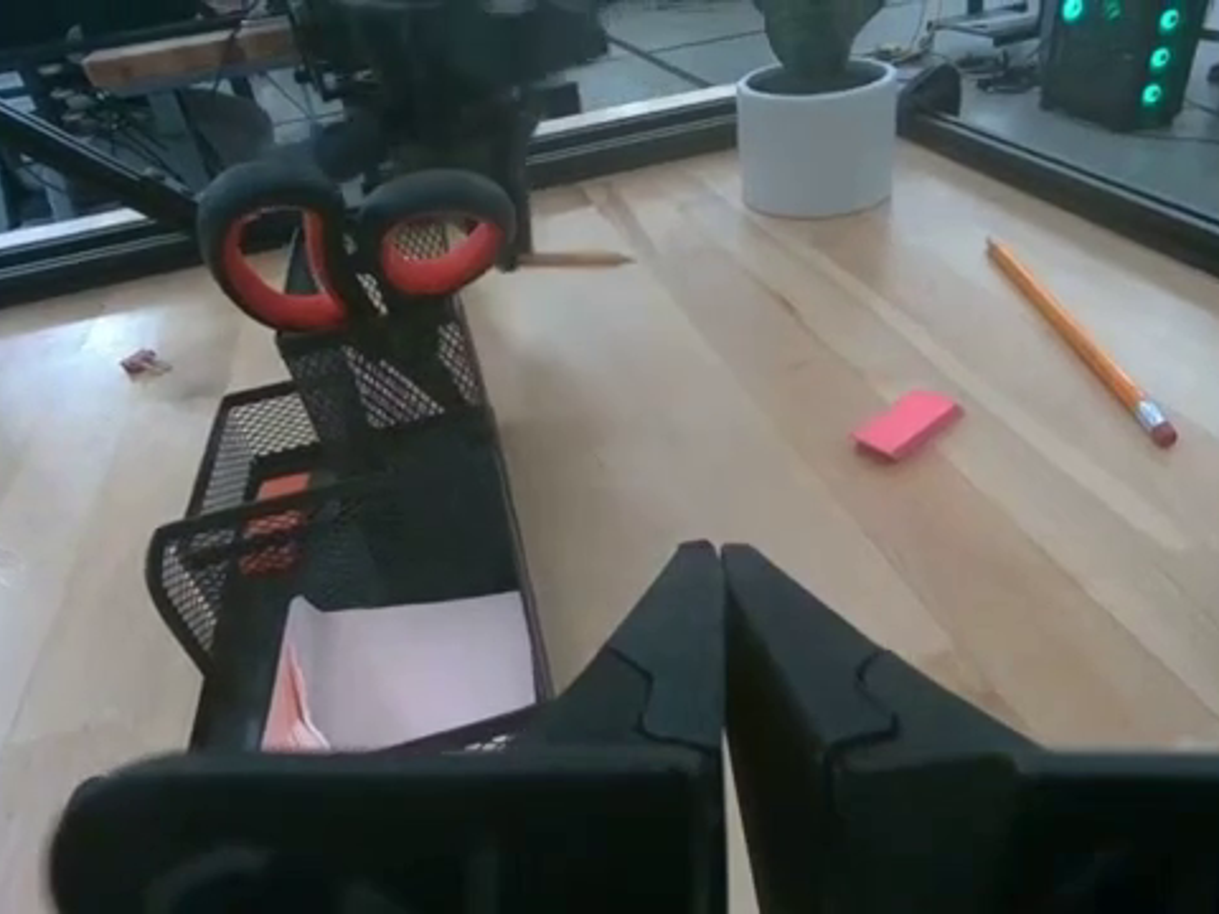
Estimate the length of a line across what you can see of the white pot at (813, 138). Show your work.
Real size: about 9.3 cm
Edges: (741, 144), (896, 134)
Size in pixels = sqrt((896 - 741)^2 + (144 - 134)^2) = 155 px
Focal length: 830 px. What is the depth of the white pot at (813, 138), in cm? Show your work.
Depth = focal length * real size / size in pixels = 830 * 9.3 / 155 = 49.8 cm
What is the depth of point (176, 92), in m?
1.552
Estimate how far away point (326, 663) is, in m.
0.243
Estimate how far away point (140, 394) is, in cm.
42.7
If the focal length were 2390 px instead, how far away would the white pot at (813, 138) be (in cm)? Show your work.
Depth = focal length * real size / size in pixels = 2390 * 9.3 / 155 = 143.4 cm
